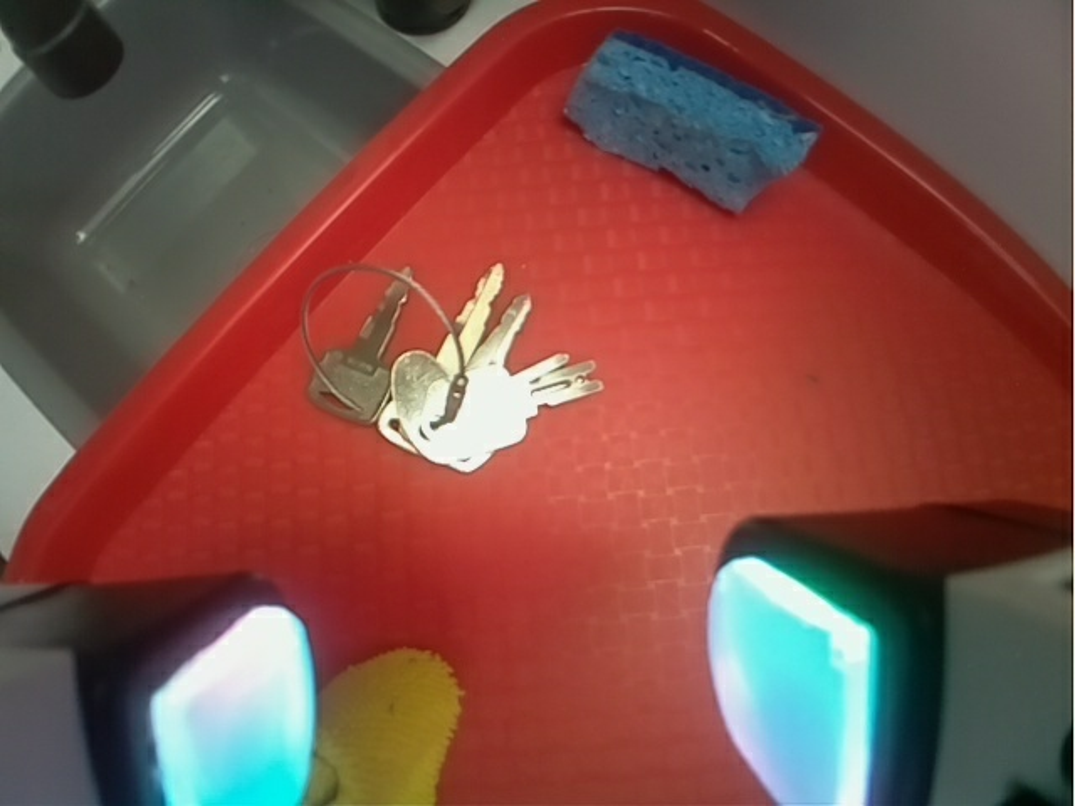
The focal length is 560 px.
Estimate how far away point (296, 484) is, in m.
0.154
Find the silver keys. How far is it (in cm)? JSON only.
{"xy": [440, 380], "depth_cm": 15.3}
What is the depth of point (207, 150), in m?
0.236
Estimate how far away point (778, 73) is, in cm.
16.0
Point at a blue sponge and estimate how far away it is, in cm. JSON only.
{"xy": [689, 118], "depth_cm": 14.8}
